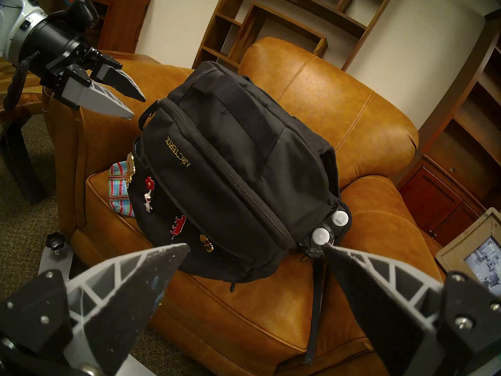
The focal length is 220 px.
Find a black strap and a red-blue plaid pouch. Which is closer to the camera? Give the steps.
Black strap: at (319, 276), depth ≈ 48.1 cm
Red-blue plaid pouch: at (120, 203), depth ≈ 37.5 cm
Compare the depths: 37.5 < 48.1
Answer: red-blue plaid pouch
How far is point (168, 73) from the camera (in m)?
0.563
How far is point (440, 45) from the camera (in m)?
1.258
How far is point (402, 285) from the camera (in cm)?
6.7
